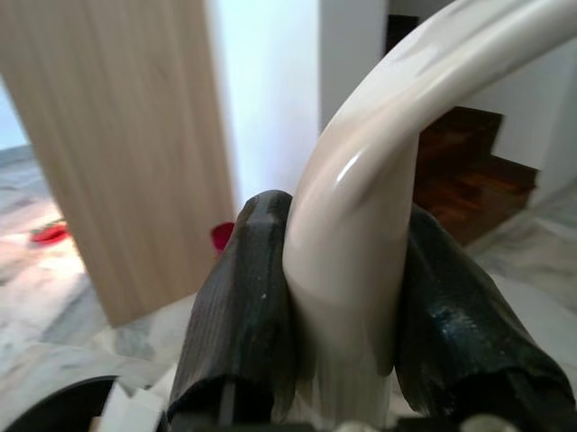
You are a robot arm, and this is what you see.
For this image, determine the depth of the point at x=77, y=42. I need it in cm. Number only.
78.6
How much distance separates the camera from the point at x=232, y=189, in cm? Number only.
106.4
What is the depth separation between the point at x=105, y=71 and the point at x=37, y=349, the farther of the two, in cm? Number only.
18.7
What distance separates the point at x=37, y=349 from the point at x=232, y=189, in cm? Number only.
68.9
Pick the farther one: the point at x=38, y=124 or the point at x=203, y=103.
point at x=203, y=103
